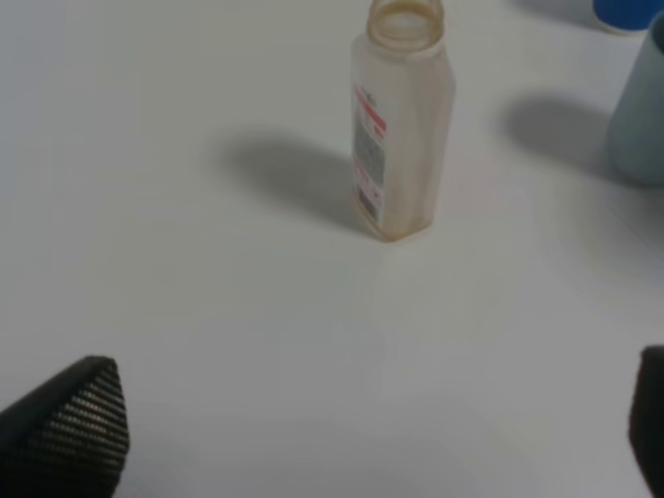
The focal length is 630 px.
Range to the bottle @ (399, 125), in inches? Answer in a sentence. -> Measured from the camera, the bottle @ (399, 125) is 12.4in away.
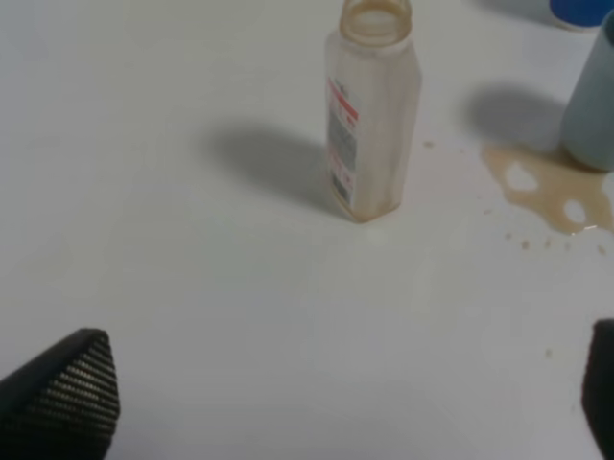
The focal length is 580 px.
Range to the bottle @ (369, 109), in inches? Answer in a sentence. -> Measured from the camera, the bottle @ (369, 109) is 12.2in away.
